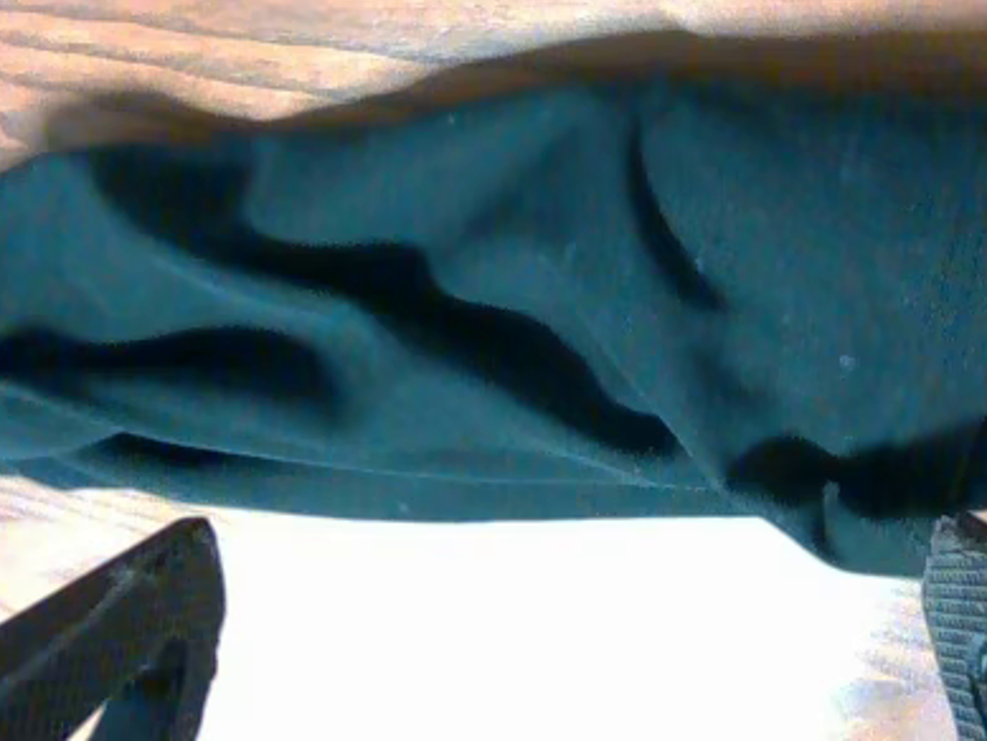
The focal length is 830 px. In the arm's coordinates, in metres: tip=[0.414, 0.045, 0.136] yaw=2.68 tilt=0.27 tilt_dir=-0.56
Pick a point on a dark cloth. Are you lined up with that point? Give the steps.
Dark cloth: at (658, 298)
Where the gripper would land: (701, 242)
Offset right in the image ~ -0.009 m
Offset up in the image ~ -0.013 m
Image right, in the arm's axes = (cos(yaw), sin(yaw)) = (cos(2.68), sin(2.68)) = (-0.895, 0.445)
Image up, in the arm's axes = (-sin(yaw), cos(yaw)) = (-0.445, -0.895)
Move = offset right * image right + offset up * image up = -0.009 * (-0.895, 0.445) + (-0.013) * (-0.445, -0.895) = (0.014, 0.008) m
Target = tip + move = (0.414, 0.045) + (0.014, 0.008) = (0.428, 0.053) m
Distance to move = sqrt(0.014**2 + 0.008**2) = 0.016 m
Lined up (within 0.02 m)? 0.016 < 0.02, so yes
